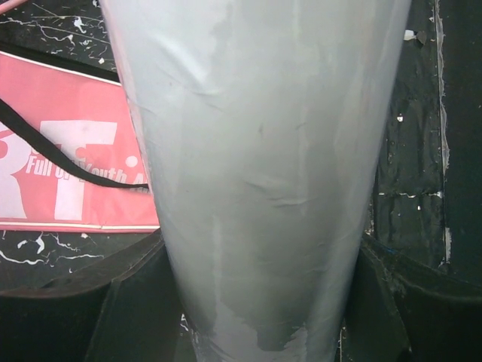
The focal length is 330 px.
<question>Estimate the straight-line distance from the gripper tips to the white tube located at (263,167). Give it in cm. Reply in plain English.</question>
<answer>Around 8.7 cm to the white tube located at (263,167).</answer>
